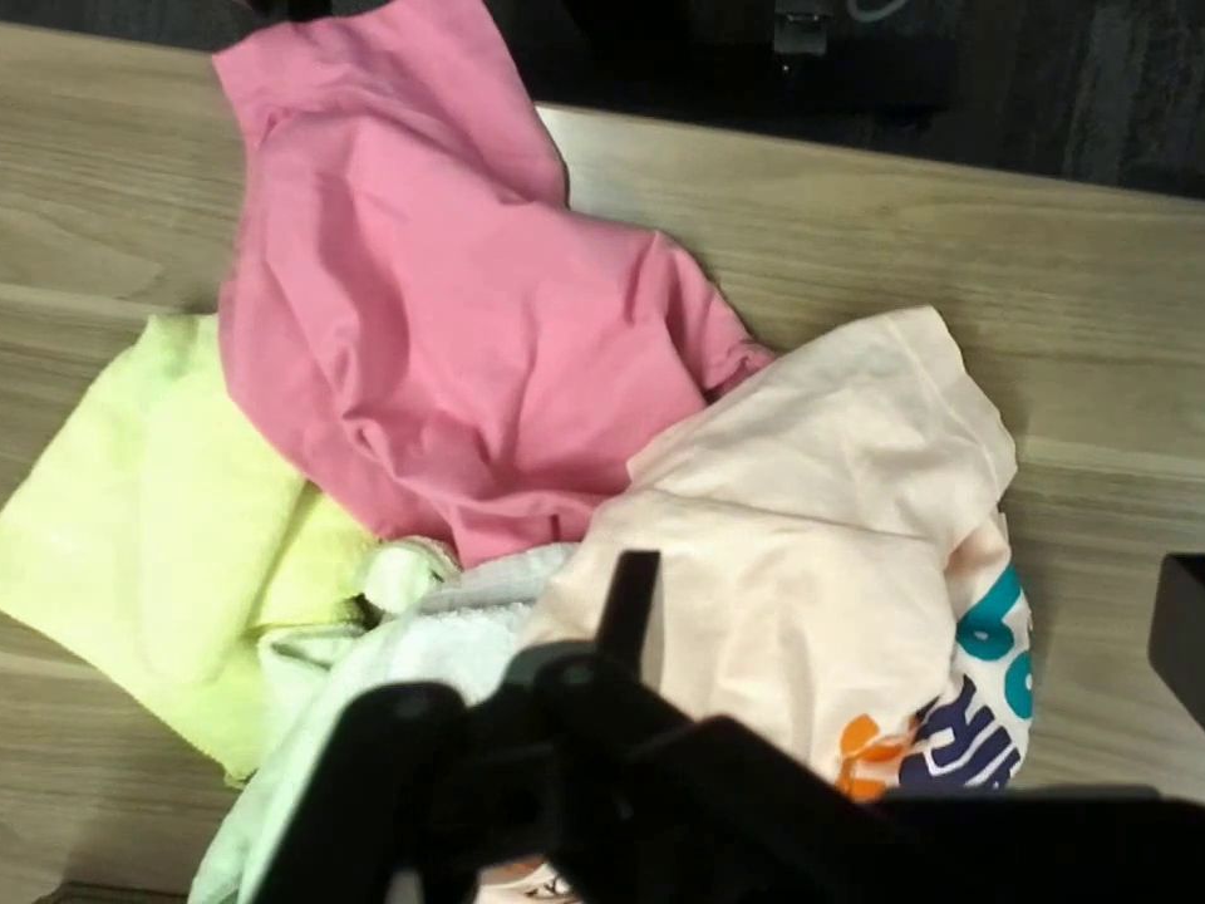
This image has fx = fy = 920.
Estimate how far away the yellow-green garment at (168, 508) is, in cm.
39.7
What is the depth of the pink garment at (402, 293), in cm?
36.3
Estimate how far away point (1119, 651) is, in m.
0.42
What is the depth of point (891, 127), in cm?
103.7
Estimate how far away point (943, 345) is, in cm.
36.2
